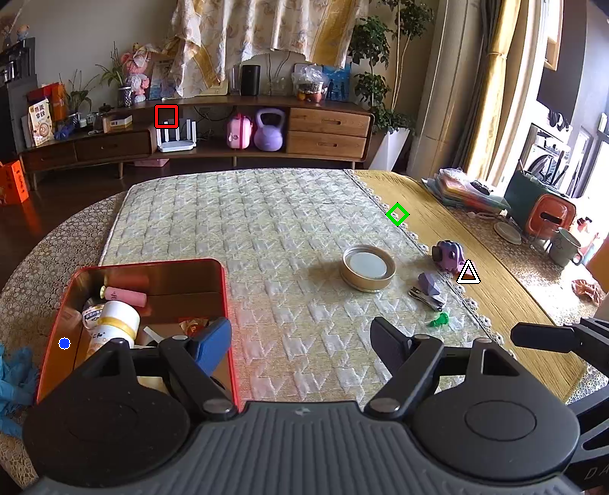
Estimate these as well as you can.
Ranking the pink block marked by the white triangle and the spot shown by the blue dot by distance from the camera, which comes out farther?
pink block marked by the white triangle
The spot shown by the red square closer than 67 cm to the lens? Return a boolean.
false
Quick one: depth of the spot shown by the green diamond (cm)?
55.1
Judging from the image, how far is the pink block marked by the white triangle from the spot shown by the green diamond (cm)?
19.4
